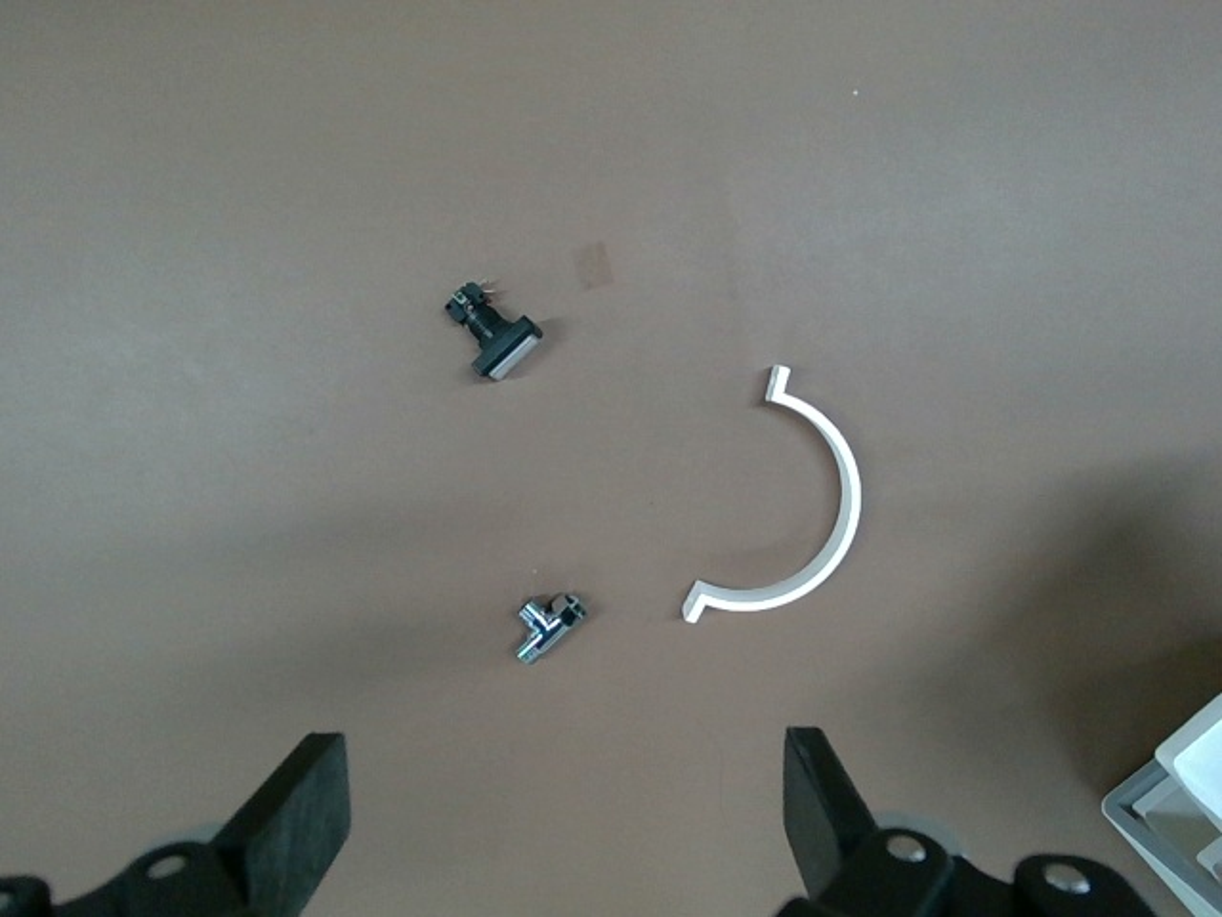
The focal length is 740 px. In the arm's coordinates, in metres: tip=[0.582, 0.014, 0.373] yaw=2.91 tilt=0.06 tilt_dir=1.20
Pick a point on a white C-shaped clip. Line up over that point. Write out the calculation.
White C-shaped clip: pixel (850, 501)
Spot straight below the gripper: (607, 476)
Offset right in the image ~ 0.175 m
Offset up in the image ~ -0.018 m
Image right, in the arm's axes = (cos(yaw), sin(yaw)) = (cos(2.91), sin(2.91)) = (-0.973, 0.230)
Image up, in the arm's axes = (-sin(yaw), cos(yaw)) = (-0.230, -0.973)
Move = offset right * image right + offset up * image up = 0.175 * (-0.973, 0.230) + (-0.018) * (-0.230, -0.973) = (-0.166, 0.058) m
New position = tip + move = (0.582, 0.014) + (-0.166, 0.058) = (0.416, 0.072) m
Length of the move = sqrt((-0.166)**2 + 0.058**2) = 0.176 m
Lined up before the move (within 0.02 m)? 0.176 >= 0.02, so no
